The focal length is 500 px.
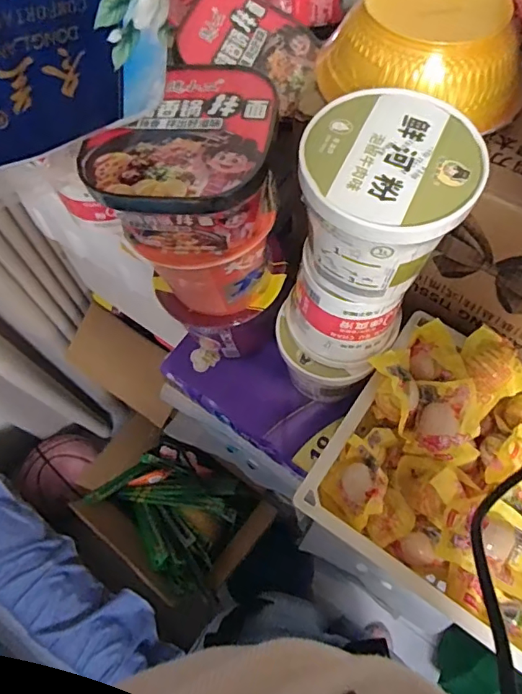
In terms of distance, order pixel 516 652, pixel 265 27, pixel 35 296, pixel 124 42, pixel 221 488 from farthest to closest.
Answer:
pixel 221 488, pixel 35 296, pixel 265 27, pixel 516 652, pixel 124 42

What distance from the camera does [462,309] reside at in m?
0.51

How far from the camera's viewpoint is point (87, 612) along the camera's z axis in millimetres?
965

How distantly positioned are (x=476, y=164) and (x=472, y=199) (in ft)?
0.09

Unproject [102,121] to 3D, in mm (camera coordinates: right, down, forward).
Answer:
(-117, -167, 367)

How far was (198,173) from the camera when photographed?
14.47 inches

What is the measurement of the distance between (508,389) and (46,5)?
18.66 inches

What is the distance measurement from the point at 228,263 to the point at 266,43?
0.26m

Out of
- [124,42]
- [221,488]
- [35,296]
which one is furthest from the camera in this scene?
[221,488]

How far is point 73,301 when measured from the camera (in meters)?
0.98

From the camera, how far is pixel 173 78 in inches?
16.51

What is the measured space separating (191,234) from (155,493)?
790 mm

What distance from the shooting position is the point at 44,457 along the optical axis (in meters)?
1.35

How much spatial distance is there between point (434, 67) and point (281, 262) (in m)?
0.23

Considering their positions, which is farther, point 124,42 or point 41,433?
point 41,433

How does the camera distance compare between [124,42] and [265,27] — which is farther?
[265,27]

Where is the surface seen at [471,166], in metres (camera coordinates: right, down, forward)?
(0.130, -0.112, 0.307)

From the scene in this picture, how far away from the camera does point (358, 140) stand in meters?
0.32

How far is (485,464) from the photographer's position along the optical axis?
1.569 ft

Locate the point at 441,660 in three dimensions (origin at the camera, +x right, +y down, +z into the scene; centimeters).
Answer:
(47.6, 83.0, 130.7)

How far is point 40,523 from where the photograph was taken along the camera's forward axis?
1066mm

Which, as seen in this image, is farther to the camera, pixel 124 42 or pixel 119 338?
pixel 119 338
